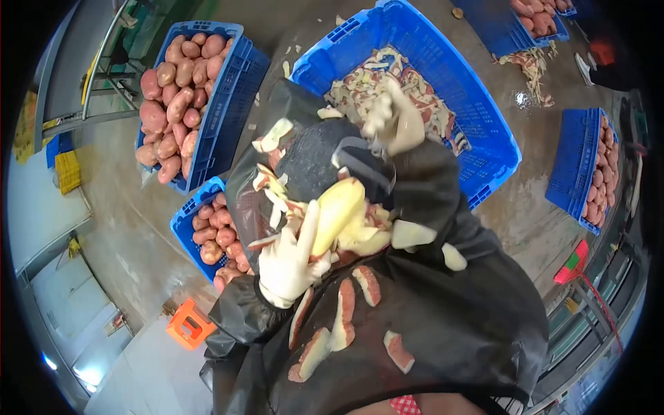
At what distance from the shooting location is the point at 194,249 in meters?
0.699

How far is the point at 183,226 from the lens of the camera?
678mm

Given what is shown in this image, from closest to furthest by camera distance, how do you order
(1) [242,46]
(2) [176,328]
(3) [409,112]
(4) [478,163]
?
(3) [409,112] → (1) [242,46] → (4) [478,163] → (2) [176,328]

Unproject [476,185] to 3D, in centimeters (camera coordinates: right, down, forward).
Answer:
(40.2, -5.0, 49.3)

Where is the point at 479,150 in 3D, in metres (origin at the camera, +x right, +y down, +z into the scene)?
(0.530, -0.193, 0.614)

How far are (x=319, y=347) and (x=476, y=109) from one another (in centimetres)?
67.2

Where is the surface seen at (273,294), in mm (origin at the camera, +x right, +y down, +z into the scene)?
(-85, 131, 275)

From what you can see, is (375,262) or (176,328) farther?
(176,328)

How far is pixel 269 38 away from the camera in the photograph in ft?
2.277

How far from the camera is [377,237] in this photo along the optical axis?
32.9cm

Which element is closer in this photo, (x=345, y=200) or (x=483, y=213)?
(x=345, y=200)

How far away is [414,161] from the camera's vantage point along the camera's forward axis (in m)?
0.263

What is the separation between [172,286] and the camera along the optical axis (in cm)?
130.5

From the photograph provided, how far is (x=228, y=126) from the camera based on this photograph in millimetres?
664

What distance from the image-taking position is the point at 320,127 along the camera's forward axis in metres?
0.350

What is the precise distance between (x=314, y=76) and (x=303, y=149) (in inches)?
12.20

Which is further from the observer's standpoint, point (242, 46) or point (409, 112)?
point (242, 46)

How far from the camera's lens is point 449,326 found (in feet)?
0.475

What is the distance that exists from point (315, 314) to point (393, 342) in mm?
122

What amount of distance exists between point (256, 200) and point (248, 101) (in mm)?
523

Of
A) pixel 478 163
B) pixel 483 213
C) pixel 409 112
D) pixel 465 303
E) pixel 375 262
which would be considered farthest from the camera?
pixel 483 213

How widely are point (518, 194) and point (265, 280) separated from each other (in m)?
1.054

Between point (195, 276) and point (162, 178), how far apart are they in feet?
3.342
